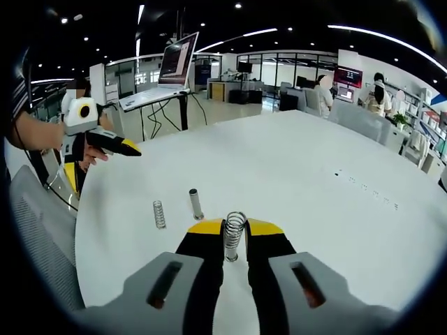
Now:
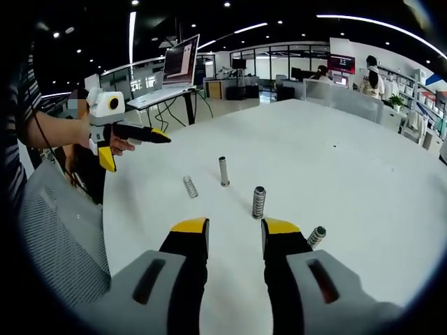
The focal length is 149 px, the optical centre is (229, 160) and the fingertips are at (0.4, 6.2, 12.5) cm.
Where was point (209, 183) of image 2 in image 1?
[181, 213]
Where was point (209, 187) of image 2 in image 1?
[180, 218]
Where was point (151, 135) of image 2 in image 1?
[121, 146]
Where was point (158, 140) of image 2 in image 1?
[128, 153]
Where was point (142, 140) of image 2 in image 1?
[113, 151]
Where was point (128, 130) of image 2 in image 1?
[100, 139]
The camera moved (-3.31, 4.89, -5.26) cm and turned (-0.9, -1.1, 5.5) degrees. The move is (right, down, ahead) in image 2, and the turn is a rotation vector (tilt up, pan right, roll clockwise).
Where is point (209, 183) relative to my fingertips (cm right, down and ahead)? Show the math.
Match in image 1: (181, 213)
Lens distortion: too large to triangulate
Estimated depth ≈ 29.5 cm
Right of the camera ≈ -4.2 cm
Down from the camera ≈ 4.7 cm
From the fingertips = (right, down, depth) - fingertips = (-4.2, 4.7, 29.5) - (0.4, 6.2, 12.5) = (-4.6, -1.5, 17.0) cm
Between the fingers? no
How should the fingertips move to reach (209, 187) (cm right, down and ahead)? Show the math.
Match in image 1: (180, 218)
Lens distortion: too large to triangulate
Estimated depth ≈ 28.5 cm
Right of the camera = (x - centre x) * depth / focal length = (209 - 229) * 28.5 / 149 = -3.8 cm
Down from the camera = (y - centre y) * depth / focal length = (187 - 160) * 28.5 / 149 = 5.2 cm
From the fingertips = (right, down, depth) - fingertips = (-3.8, 5.2, 28.5) - (0.4, 6.2, 12.5) = (-4.2, -1.0, 16.0) cm
Between the fingers? no
